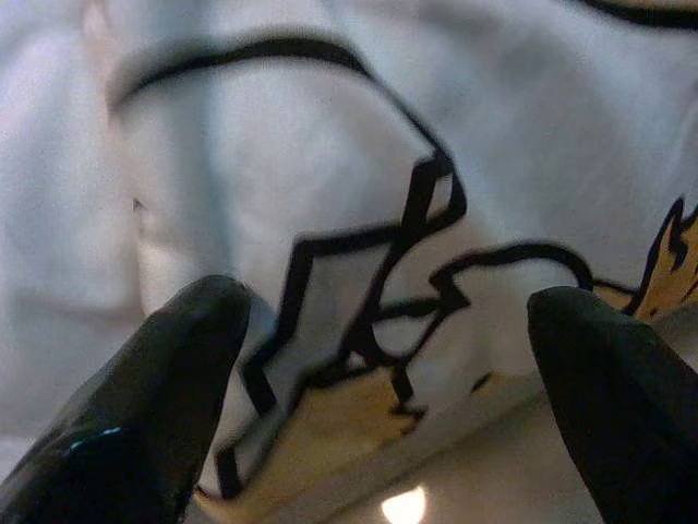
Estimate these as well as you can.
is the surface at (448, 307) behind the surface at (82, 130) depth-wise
Yes
